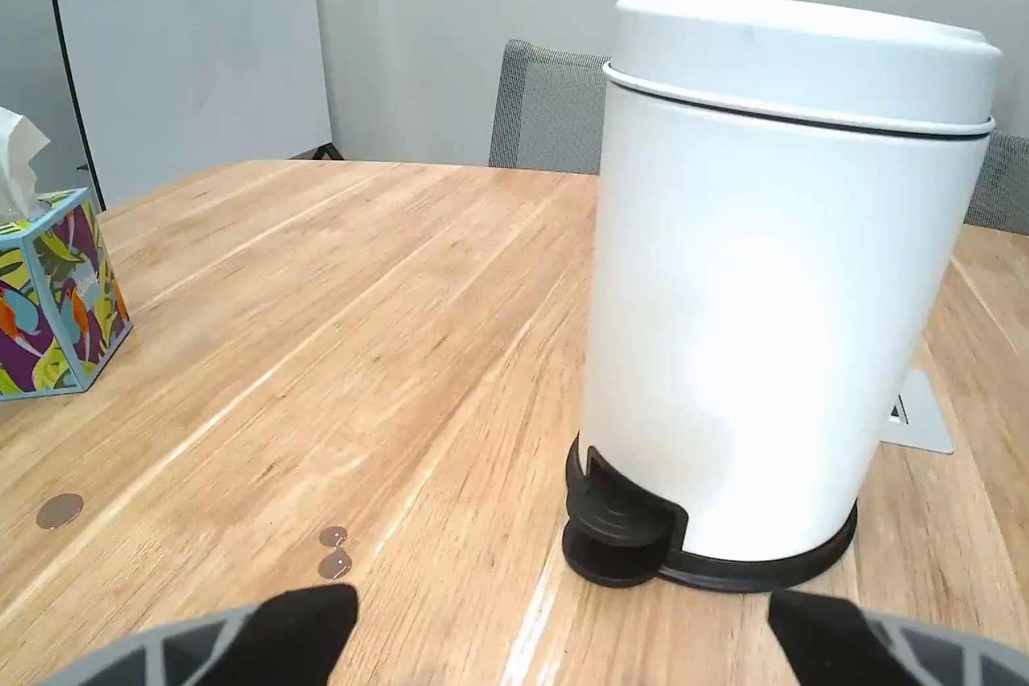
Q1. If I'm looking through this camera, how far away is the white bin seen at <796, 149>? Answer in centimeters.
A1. Looks like 21.3 centimeters.

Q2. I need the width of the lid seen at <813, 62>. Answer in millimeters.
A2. About 38 millimeters.

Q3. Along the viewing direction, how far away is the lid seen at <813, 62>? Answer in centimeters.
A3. Depth: 19.3 centimeters.

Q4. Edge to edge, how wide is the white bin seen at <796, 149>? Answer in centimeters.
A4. Maybe 14.8 centimeters.

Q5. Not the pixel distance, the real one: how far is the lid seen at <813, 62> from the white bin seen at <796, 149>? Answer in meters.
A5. Close to 0.029 meters.

